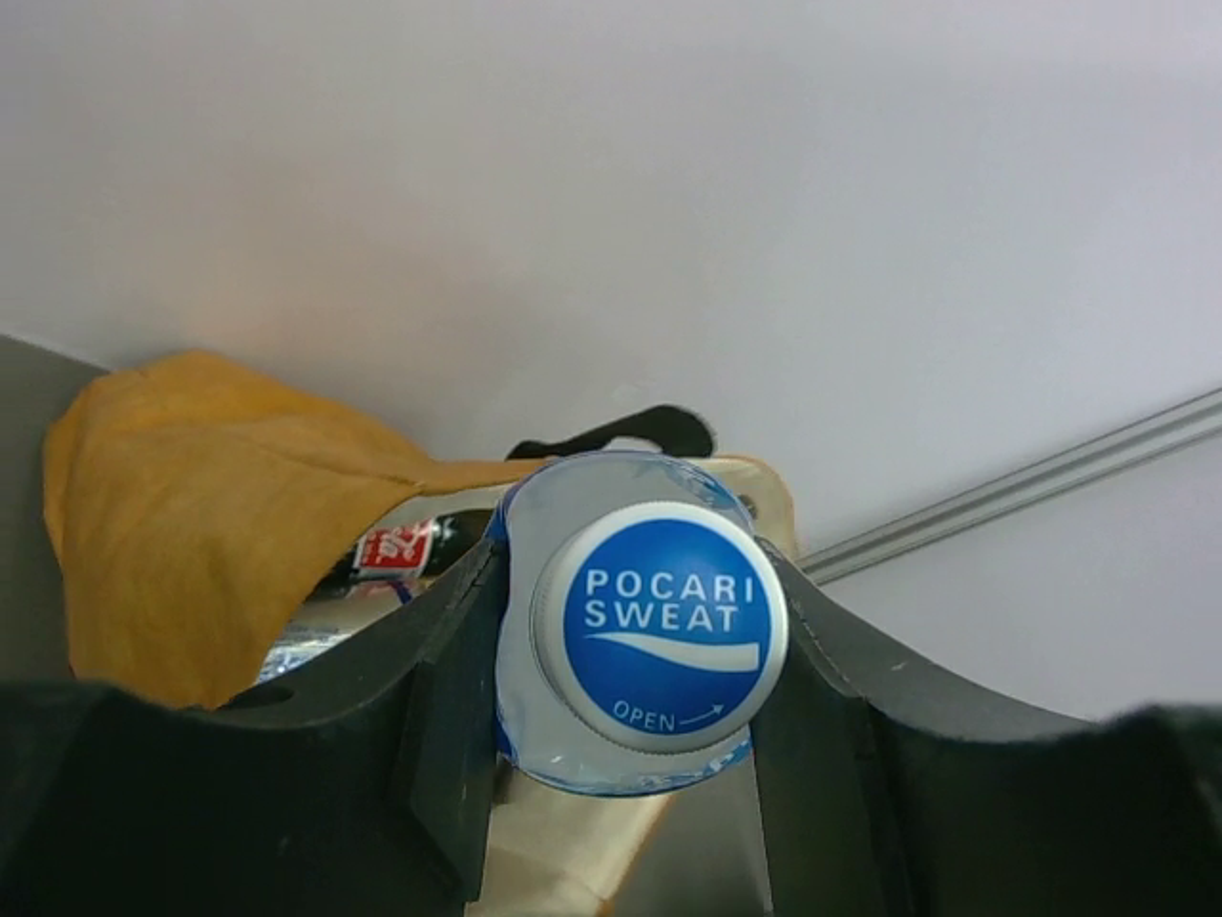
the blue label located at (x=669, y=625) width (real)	3 centimeters
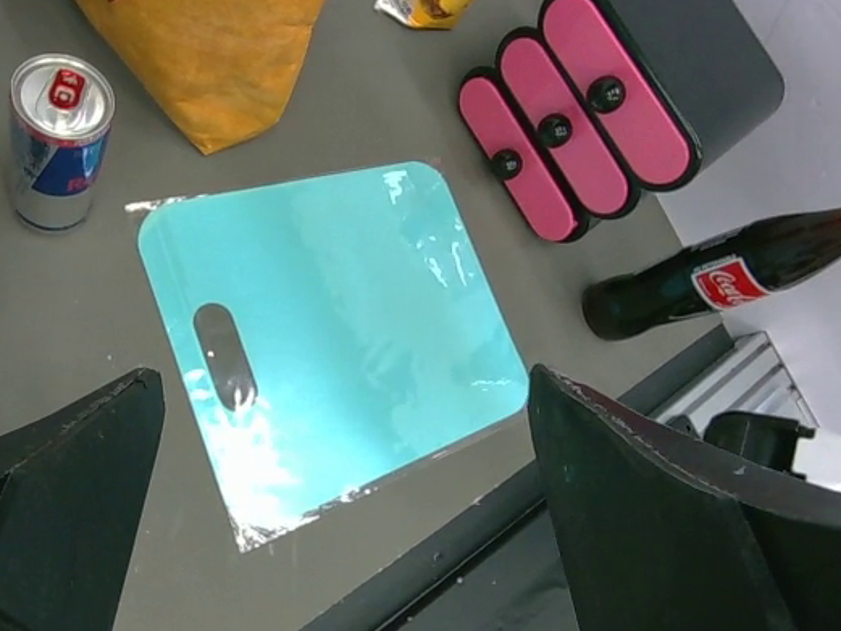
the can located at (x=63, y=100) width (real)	5 centimeters
